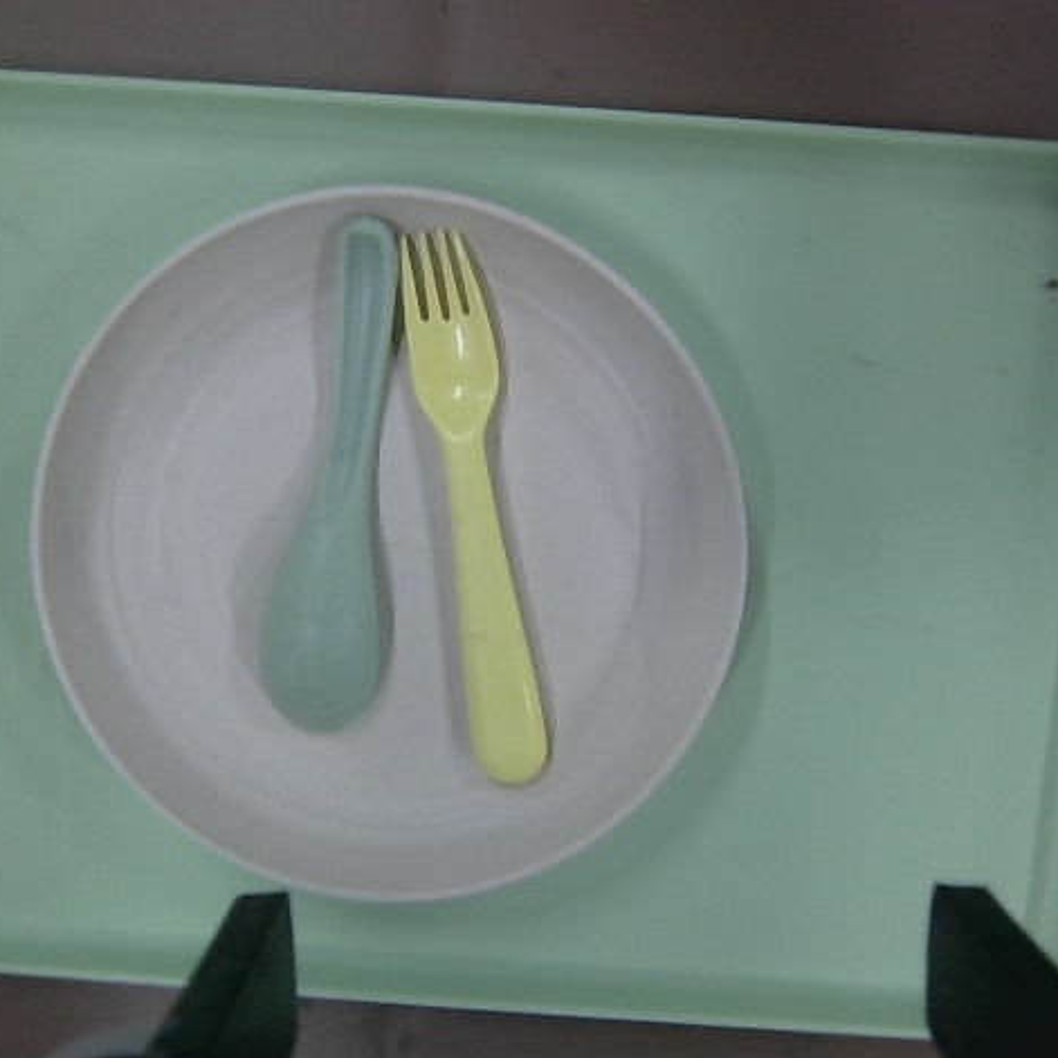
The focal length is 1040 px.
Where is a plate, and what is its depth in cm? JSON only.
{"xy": [176, 466], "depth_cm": 31.1}
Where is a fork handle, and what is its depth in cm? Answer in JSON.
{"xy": [502, 686], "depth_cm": 31.0}
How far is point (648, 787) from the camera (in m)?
0.305
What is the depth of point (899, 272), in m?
0.310
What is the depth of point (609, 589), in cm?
31.9
